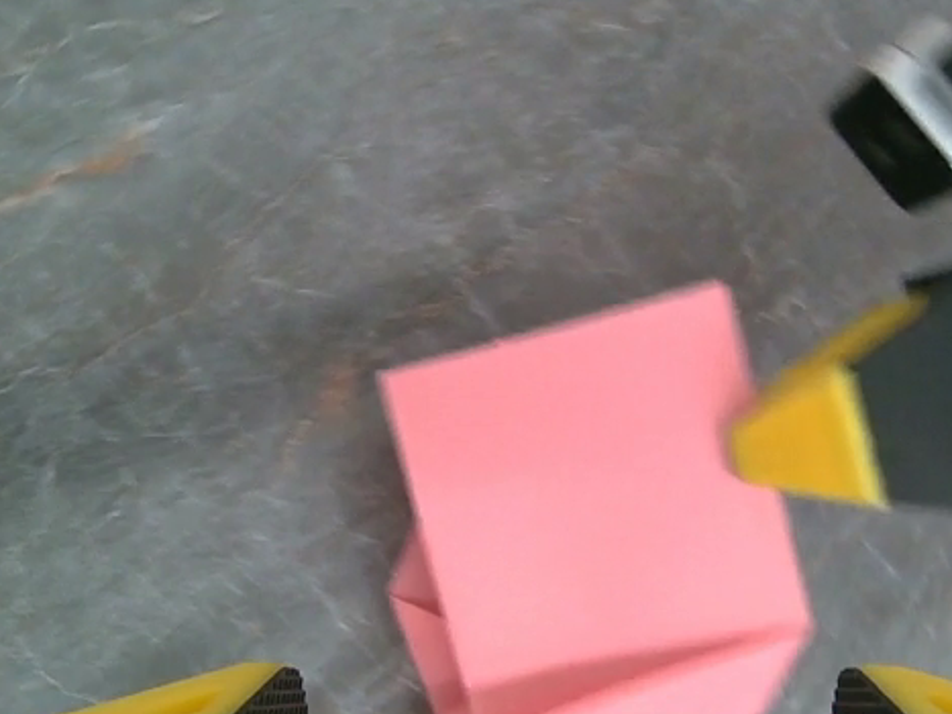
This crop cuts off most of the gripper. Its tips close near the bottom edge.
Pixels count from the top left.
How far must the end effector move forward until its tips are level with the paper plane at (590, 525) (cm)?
Approximately 10.9 cm.

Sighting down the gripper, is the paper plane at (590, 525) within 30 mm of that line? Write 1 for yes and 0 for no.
0

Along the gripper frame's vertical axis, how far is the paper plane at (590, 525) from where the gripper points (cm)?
5.0 cm down.

